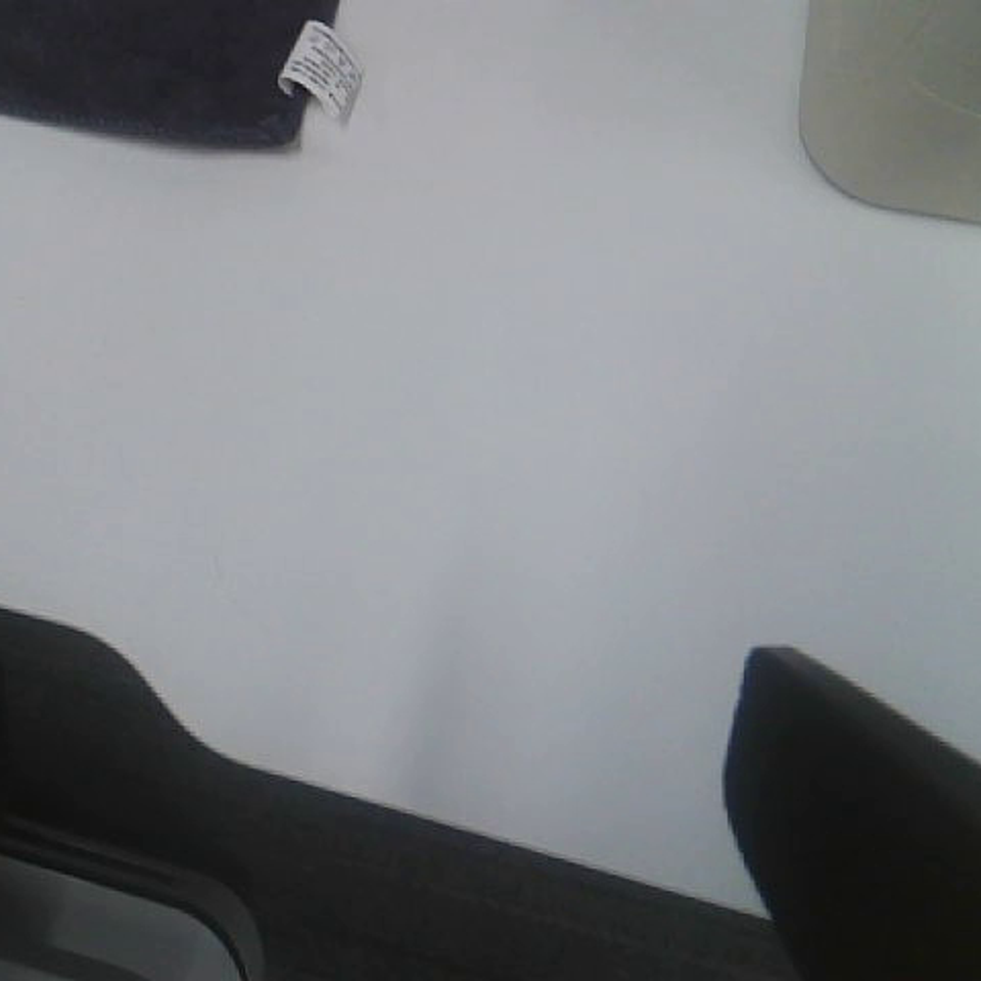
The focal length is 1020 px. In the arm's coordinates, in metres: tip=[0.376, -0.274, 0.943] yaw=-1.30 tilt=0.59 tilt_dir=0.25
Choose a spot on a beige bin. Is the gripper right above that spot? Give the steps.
Beige bin: at (883, 133)
Going straight down, the gripper lands at: (344, 700)
Gap right in the image ~ 0.159 m
Gap up in the image ~ 0.164 m
Image right, in the arm's axes = (cos(yaw), sin(yaw)) = (cos(-1.30), sin(-1.30)) = (0.267, -0.964)
Image up, in the arm's axes = (-sin(yaw), cos(yaw)) = (0.964, 0.267)
Move = gap right * image right + gap up * image up = 0.159 * (0.267, -0.964) + 0.164 * (0.964, 0.267) = (0.201, -0.109) m
New position = tip + move = (0.376, -0.274) + (0.201, -0.109) = (0.577, -0.383) m
Length of the move = sqrt(0.201**2 + (-0.109)**2) = 0.229 m
Lined up (within 0.02 m)? 0.229 >= 0.02, so no
